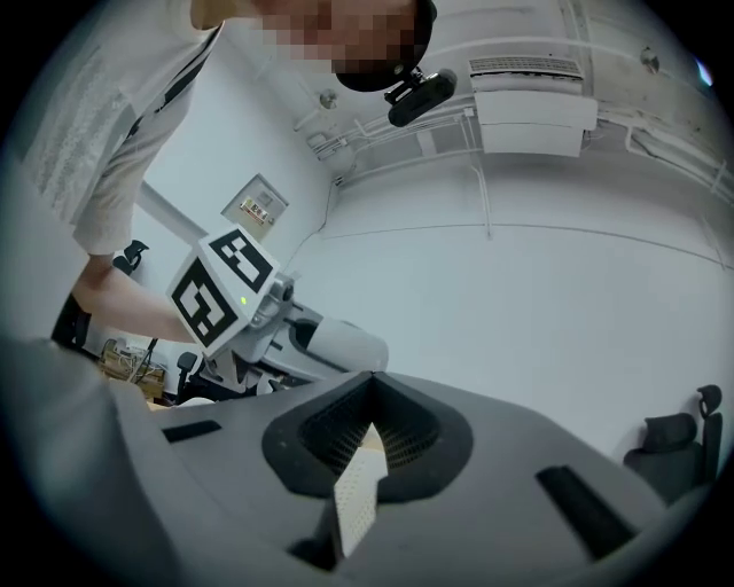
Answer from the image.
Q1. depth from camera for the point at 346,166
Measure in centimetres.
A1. 183.1 cm

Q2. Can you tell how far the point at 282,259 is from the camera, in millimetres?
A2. 1620 mm

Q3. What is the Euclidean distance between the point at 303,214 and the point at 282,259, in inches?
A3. 21.8 in

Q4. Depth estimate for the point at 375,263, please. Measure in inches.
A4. 50.4 in

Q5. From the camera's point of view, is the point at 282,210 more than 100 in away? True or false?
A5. false

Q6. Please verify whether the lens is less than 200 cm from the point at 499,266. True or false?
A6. true

